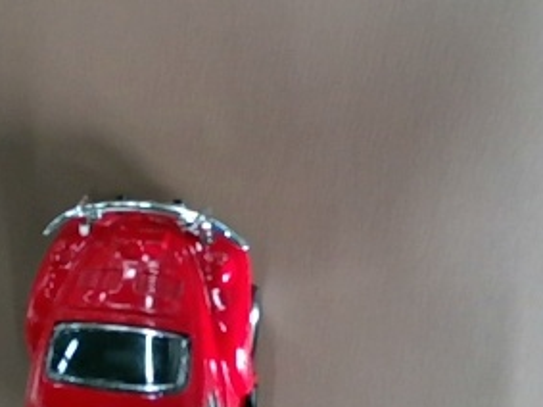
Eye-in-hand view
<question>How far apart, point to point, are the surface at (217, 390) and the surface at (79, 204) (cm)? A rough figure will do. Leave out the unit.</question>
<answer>5</answer>
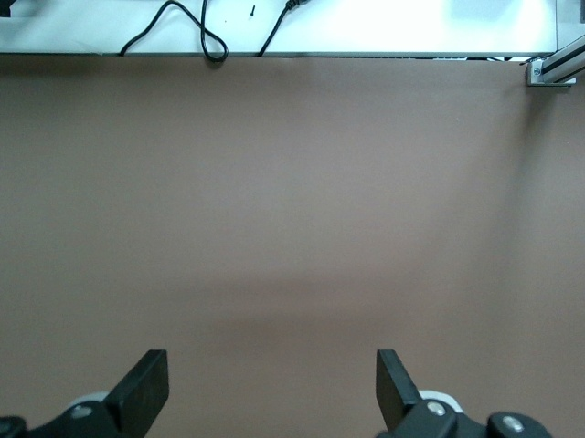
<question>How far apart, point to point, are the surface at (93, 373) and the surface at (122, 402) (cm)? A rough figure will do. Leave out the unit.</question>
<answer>56</answer>
